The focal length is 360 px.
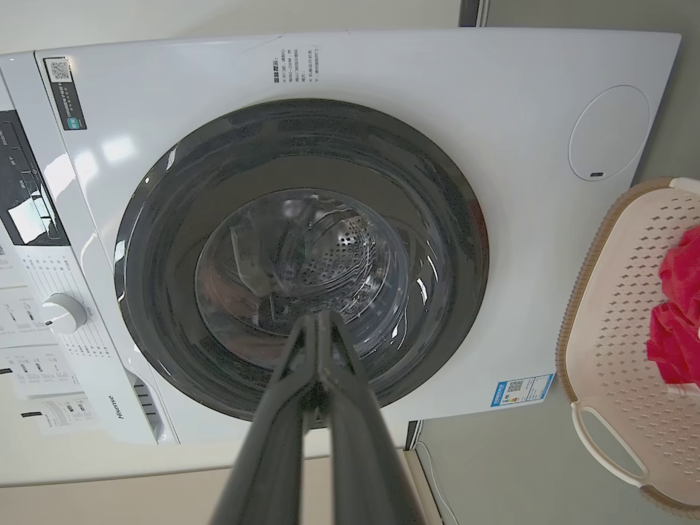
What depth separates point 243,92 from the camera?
1.337ft

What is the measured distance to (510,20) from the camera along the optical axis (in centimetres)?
83.0

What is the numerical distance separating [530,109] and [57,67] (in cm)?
56.3

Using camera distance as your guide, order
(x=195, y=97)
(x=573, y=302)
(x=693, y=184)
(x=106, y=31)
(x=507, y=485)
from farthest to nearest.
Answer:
(x=507, y=485)
(x=106, y=31)
(x=573, y=302)
(x=195, y=97)
(x=693, y=184)

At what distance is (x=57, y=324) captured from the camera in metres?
0.491

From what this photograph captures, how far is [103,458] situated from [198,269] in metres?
1.187

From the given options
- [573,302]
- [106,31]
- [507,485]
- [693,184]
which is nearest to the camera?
[693,184]

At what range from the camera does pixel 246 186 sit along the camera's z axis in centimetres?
44.7

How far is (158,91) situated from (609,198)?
62.4 centimetres

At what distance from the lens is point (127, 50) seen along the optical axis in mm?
382

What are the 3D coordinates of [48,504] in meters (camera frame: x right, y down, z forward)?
(-1.076, 0.866, 1.105)

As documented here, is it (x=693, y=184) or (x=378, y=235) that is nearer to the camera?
(x=693, y=184)

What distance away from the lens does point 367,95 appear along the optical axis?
436 mm

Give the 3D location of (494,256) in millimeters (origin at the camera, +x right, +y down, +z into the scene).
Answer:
(216, -9, 571)

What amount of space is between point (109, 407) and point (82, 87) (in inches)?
20.60

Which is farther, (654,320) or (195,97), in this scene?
(654,320)

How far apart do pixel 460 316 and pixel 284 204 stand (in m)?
0.315

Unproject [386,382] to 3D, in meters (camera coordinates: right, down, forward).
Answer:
(0.061, 0.204, 0.612)

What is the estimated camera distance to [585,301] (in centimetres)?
49.8

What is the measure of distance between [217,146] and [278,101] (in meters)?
0.085

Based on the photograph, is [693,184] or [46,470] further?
[46,470]

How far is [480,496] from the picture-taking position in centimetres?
115.4

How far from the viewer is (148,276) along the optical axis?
0.458m
